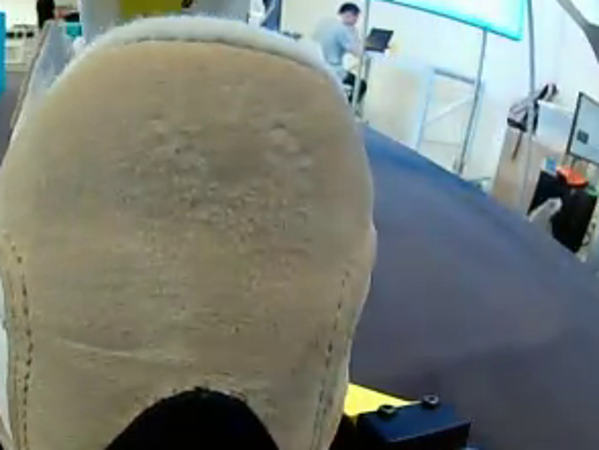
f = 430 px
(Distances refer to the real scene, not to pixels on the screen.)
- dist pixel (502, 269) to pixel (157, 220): 31 cm.
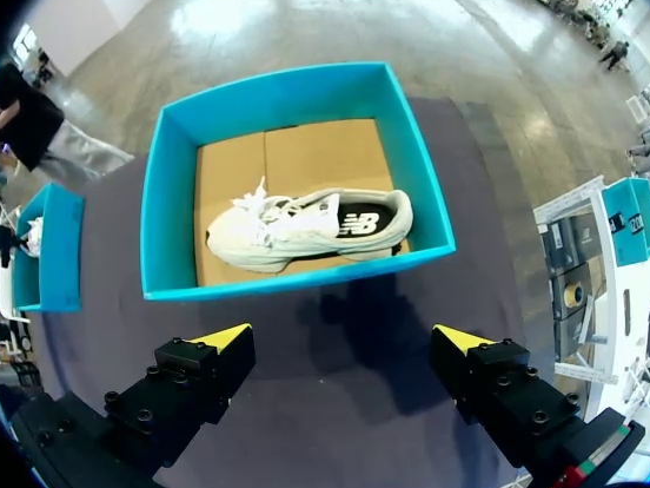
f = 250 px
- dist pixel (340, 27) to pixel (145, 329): 241 cm.
